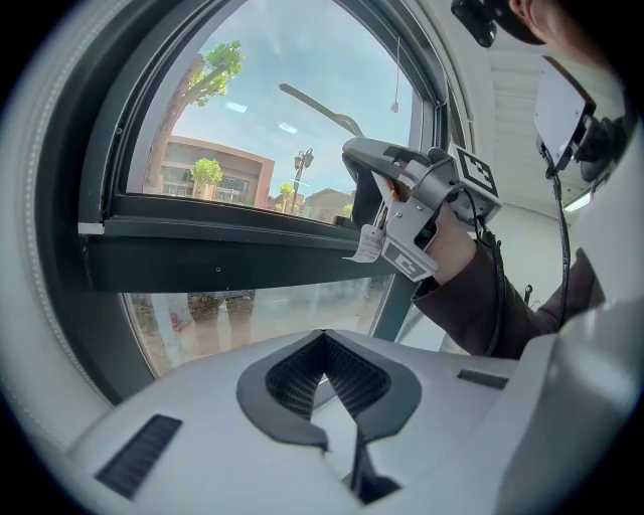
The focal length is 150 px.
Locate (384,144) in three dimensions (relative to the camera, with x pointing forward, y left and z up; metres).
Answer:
(0.145, -0.073, 0.130)

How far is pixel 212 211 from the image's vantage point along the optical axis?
0.149 metres

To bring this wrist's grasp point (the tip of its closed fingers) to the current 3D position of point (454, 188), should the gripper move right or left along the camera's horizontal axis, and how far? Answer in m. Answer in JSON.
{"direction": "right", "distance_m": 0.113}

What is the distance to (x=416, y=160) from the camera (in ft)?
0.449

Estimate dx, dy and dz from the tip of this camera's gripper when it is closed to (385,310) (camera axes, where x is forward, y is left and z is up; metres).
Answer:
(0.598, -0.313, -0.216)

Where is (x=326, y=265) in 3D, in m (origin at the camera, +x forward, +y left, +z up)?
(0.269, -0.008, -0.015)

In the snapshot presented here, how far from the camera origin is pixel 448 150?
1.582 feet

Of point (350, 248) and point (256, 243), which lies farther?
point (350, 248)

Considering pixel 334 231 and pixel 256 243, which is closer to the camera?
pixel 256 243

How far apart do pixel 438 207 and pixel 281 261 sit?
0.644 ft

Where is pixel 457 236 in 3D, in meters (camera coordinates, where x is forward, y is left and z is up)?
(0.127, -0.141, 0.021)

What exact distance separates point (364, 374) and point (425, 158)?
201 mm

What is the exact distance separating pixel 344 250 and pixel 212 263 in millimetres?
218

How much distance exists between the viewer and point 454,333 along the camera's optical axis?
0.142m

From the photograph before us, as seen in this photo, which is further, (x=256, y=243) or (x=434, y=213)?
(x=256, y=243)

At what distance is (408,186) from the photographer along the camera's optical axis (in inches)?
5.73

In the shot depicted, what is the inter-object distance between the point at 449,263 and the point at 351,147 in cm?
17.7

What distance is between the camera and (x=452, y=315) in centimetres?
13.6

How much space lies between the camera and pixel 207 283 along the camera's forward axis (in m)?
0.154

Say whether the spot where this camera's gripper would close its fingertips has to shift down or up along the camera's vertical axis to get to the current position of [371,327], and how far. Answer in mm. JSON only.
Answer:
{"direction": "down", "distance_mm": 330}

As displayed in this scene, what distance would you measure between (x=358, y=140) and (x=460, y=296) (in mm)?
218

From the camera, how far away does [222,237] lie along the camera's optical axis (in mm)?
149

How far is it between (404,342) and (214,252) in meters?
1.391

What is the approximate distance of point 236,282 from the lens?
0.583ft

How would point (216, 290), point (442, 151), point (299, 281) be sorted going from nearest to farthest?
point (442, 151) < point (216, 290) < point (299, 281)

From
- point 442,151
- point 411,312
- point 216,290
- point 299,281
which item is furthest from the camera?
point 411,312

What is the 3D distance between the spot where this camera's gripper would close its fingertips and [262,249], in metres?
0.131
